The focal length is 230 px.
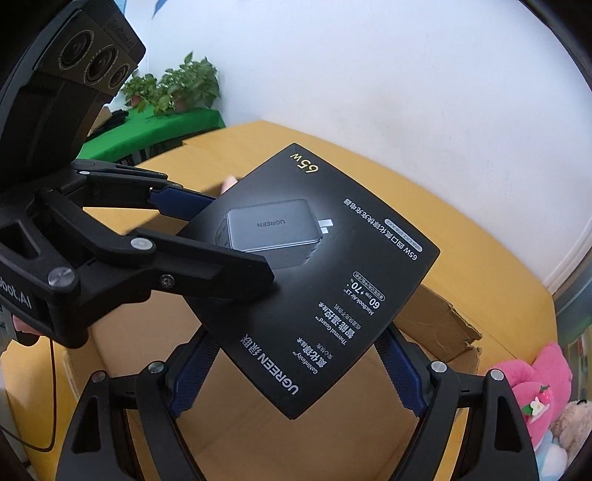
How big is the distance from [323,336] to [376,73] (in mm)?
737

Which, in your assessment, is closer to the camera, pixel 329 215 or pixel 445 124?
pixel 329 215

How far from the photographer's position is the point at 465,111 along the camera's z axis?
38.5cm

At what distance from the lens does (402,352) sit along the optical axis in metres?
0.081

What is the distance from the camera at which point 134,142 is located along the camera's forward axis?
2.498 ft

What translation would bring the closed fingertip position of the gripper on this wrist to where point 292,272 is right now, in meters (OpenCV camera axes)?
(-0.003, -0.030, -0.032)

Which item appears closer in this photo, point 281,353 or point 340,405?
point 281,353

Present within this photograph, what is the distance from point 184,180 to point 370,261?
0.523 metres

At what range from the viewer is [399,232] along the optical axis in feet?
0.332

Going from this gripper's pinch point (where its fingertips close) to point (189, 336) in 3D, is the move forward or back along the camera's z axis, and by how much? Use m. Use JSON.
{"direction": "forward", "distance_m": 0.117}

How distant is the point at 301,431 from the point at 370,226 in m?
0.219

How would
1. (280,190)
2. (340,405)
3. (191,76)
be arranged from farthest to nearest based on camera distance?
(191,76) → (340,405) → (280,190)

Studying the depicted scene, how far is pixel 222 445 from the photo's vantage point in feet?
0.548

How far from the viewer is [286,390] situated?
0.079 meters

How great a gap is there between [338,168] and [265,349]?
1.967 feet

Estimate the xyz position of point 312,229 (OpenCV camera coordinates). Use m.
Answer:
(0.007, -0.012, 0.101)

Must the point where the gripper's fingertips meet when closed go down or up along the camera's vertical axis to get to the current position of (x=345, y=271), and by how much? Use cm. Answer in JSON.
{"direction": "up", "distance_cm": 3.0}

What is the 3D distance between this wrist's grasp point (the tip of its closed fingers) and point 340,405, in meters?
0.160

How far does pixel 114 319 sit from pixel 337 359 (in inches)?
12.43

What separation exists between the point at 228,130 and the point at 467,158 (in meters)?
0.821

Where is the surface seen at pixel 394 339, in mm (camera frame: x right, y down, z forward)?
(43, 36, 89)

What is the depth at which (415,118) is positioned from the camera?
0.501 meters

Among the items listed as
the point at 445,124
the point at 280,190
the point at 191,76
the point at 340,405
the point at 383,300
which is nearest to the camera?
the point at 383,300

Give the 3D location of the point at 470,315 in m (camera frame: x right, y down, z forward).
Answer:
(0.315, 0.106, 0.314)

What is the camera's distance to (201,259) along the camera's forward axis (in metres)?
0.072

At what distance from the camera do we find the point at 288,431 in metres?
0.188

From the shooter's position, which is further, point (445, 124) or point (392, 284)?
point (445, 124)
